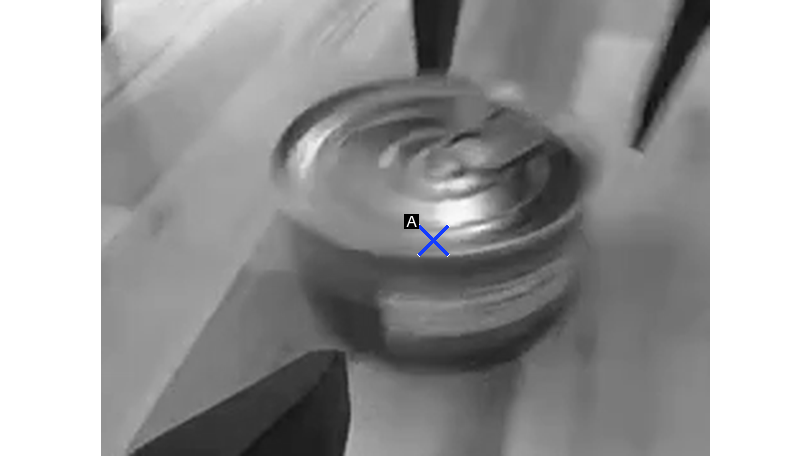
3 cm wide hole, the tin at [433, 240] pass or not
no

